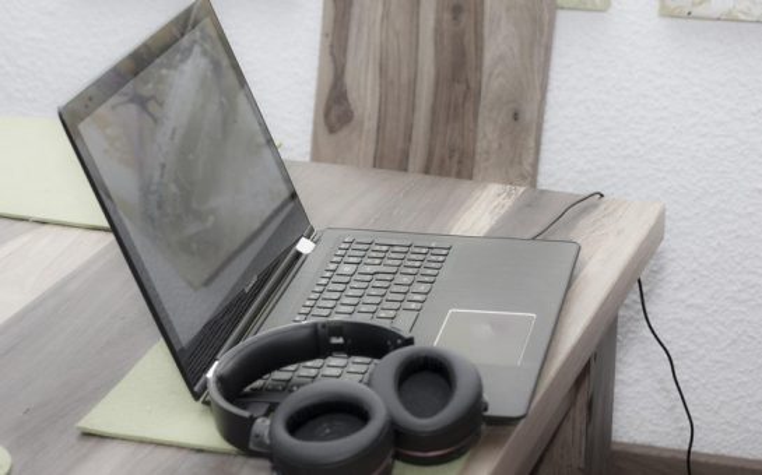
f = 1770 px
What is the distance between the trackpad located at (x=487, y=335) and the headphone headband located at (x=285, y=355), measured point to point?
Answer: About 0.6 ft
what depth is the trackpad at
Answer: About 5.0 ft
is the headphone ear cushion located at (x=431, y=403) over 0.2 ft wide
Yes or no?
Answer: Yes
